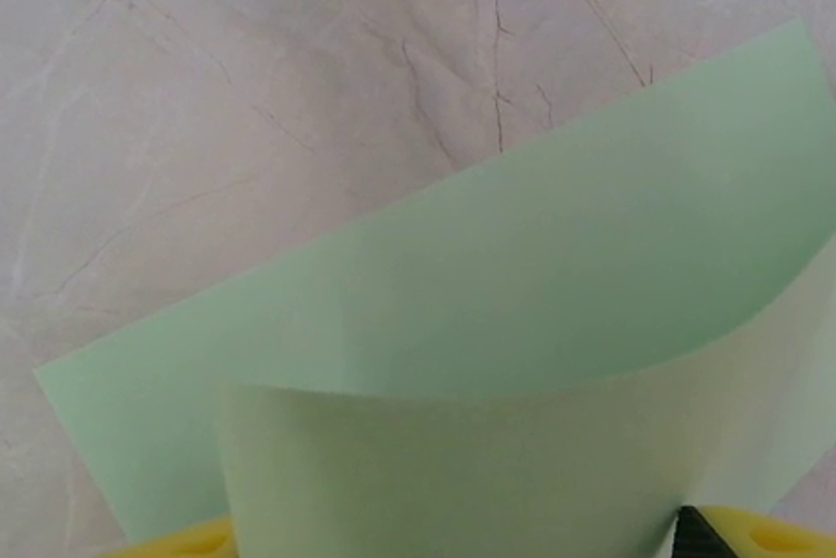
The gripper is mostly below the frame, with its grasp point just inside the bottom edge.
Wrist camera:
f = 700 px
Would the hand remain short of the paper at pixel (619, 325) following a 0.03 m forward move along its axis? Return a boolean.

true

Sighting down the gripper, is the paper at pixel (619, 325) within 0.01 m of that line? Return a boolean.

false

